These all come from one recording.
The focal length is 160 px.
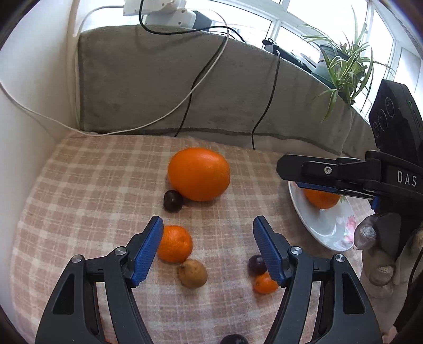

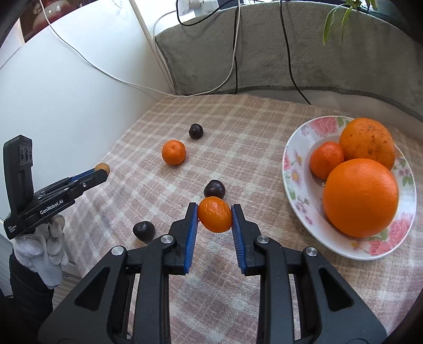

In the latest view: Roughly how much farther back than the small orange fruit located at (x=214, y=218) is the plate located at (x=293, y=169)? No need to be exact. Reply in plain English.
Compared with the small orange fruit located at (x=214, y=218), the plate located at (x=293, y=169) is farther from the lens by 4cm.

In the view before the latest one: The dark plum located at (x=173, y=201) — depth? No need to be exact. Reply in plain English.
Along the camera's viewing axis, the dark plum located at (x=173, y=201) is 18cm out.

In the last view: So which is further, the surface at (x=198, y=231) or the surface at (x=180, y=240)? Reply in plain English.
Comparing the surface at (x=198, y=231) with the surface at (x=180, y=240), the object at greater depth is the surface at (x=198, y=231).

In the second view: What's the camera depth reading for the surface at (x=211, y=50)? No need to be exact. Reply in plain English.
Seen from the camera, the surface at (x=211, y=50) lies at a depth of 29cm.

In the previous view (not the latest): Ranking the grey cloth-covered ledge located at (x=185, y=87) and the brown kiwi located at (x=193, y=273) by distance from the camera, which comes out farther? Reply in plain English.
Of the grey cloth-covered ledge located at (x=185, y=87) and the brown kiwi located at (x=193, y=273), the more remote from the camera is the grey cloth-covered ledge.

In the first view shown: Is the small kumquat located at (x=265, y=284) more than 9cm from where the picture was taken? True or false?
True.

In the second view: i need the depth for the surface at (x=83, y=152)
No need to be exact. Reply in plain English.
From the lens, the surface at (x=83, y=152) is about 30cm away.

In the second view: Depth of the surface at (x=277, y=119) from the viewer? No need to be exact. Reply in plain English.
Judging by eye, the surface at (x=277, y=119) is 25cm from the camera.

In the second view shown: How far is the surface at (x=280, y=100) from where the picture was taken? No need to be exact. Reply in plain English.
The range from the camera to the surface at (x=280, y=100) is 29cm.

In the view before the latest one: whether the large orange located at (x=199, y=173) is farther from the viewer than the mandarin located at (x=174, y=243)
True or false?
True.

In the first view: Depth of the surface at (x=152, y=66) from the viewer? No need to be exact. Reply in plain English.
The range from the camera to the surface at (x=152, y=66) is 20cm.

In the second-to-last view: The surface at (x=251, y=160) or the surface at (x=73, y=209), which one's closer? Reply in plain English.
Of the surface at (x=73, y=209) and the surface at (x=251, y=160), nearest the camera position is the surface at (x=73, y=209).

